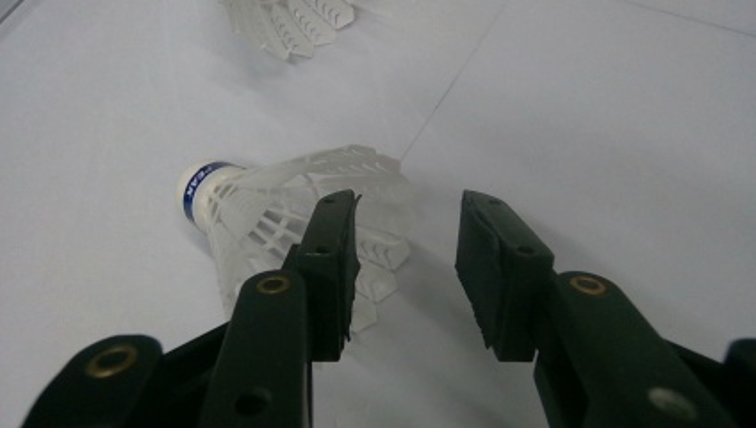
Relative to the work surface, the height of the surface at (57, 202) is 0mm.
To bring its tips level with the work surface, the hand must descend 21mm.
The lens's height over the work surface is 129mm.
